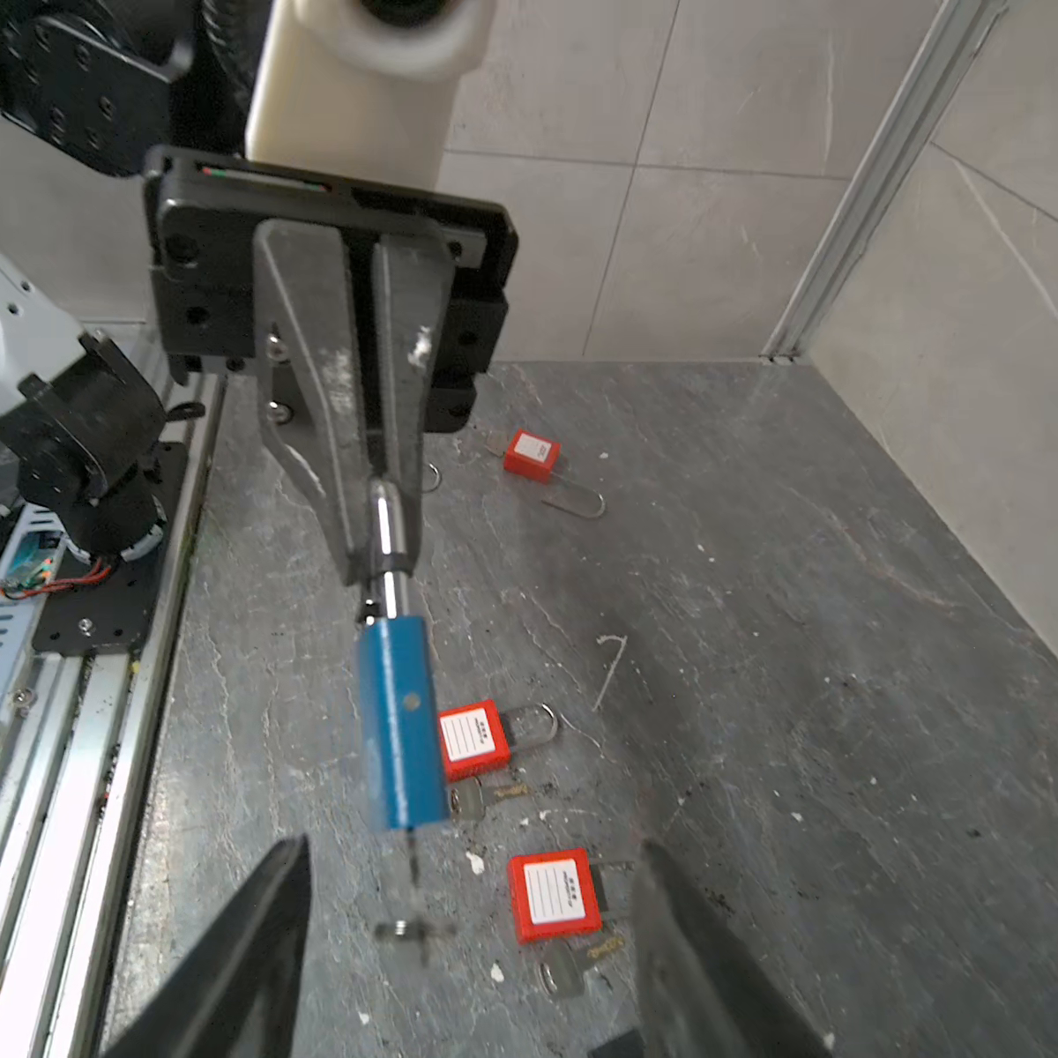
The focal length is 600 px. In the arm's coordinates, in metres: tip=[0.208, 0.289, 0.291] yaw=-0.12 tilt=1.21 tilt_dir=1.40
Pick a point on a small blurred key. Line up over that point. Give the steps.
Small blurred key: pixel (412, 931)
Spot straight below the gripper: (388, 1035)
Offset right in the picture: about 0.009 m
Offset up in the picture: about 0.042 m
Picture right, in the arm's axes = (cos(yaw), sin(yaw)) = (cos(-0.12), sin(-0.12)) = (0.993, -0.120)
Picture up, in the arm's axes = (-sin(yaw), cos(yaw)) = (0.120, 0.993)
Move = offset right * picture right + offset up * picture up = 0.009 * (0.993, -0.120) + 0.042 * (0.120, 0.993) = (0.014, 0.041) m
Goal = tip + move = (0.208, 0.289) + (0.014, 0.041) = (0.222, 0.330) m
Length of the move = sqrt(0.014^2 + 0.041^2) = 0.043 m
Lined up before the move (within 0.02 m)? 0.043 >= 0.02, so no
